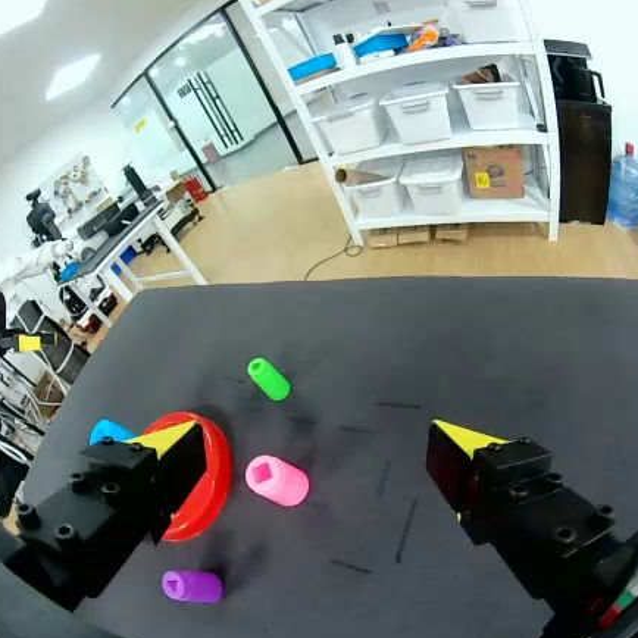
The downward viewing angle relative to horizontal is 42°.
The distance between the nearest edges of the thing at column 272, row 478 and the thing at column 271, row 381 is 0.090 meters.
